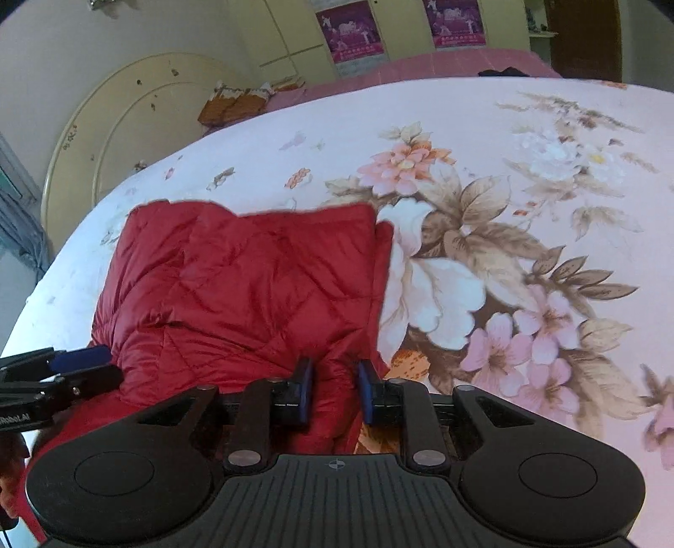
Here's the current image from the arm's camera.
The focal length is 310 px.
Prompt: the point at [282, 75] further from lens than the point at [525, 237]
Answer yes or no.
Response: yes

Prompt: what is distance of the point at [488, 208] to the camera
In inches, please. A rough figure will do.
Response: 9

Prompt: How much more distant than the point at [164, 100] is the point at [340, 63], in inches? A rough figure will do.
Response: 27

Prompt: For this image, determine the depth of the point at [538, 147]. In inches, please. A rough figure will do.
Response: 10

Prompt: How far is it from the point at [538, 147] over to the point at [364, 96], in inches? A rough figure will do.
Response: 11

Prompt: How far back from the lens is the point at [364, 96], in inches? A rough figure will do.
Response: 16

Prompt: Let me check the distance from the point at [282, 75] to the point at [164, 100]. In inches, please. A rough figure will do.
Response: 44

